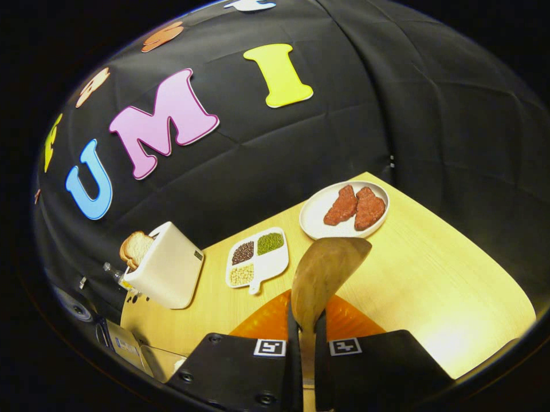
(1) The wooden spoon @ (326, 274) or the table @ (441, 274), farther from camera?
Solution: The table is deeper.
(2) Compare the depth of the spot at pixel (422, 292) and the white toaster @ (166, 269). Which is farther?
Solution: The white toaster @ (166, 269), I'd say.
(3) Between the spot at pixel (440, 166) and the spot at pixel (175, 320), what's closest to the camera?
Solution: The spot at pixel (175, 320).
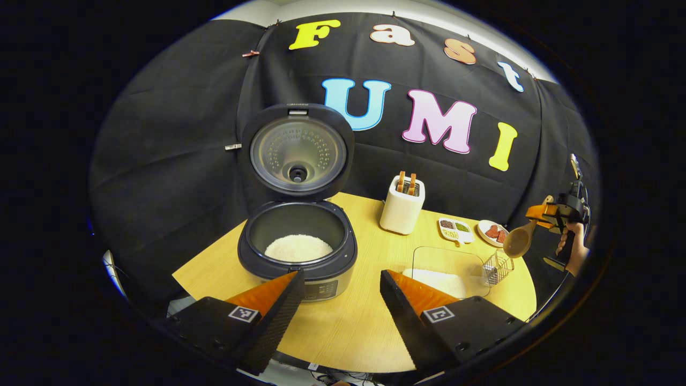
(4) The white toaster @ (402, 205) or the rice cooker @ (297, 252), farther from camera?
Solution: The white toaster is deeper.
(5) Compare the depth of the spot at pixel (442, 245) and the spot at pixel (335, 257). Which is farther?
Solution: The spot at pixel (442, 245), I'd say.
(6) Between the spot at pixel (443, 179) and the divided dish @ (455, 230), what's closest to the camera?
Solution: The divided dish @ (455, 230).
